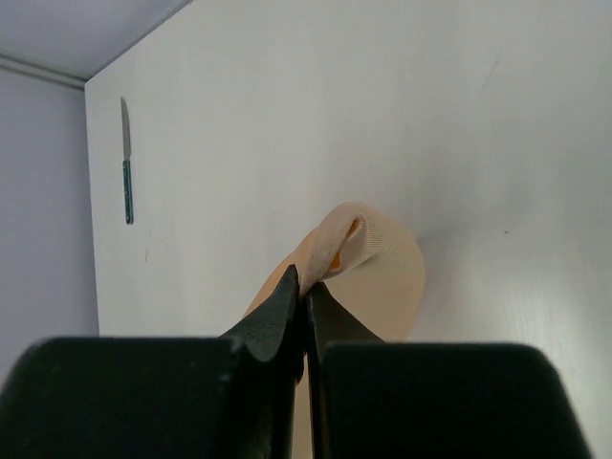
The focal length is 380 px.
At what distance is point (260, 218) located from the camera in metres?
0.480

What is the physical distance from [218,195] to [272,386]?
501 millimetres

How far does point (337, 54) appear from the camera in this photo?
41.0 centimetres

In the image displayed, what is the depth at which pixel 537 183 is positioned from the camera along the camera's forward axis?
298 mm

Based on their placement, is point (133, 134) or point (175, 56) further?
point (133, 134)

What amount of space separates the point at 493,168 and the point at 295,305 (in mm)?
277

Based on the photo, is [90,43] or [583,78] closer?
[583,78]

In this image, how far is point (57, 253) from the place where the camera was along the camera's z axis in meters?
0.742

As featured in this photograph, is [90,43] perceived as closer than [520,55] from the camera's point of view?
No

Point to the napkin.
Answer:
(382,263)

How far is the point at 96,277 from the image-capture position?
0.764m

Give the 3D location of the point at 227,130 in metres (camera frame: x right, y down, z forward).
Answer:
(-0.111, -0.136, 0.516)

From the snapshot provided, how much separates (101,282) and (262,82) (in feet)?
1.737

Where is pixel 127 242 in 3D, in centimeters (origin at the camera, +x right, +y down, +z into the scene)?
(-32.8, 2.4, 68.1)

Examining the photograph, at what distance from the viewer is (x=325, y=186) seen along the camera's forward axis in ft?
1.378

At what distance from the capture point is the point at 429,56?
34.9 cm

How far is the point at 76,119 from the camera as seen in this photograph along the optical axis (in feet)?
2.616

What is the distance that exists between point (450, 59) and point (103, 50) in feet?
2.117
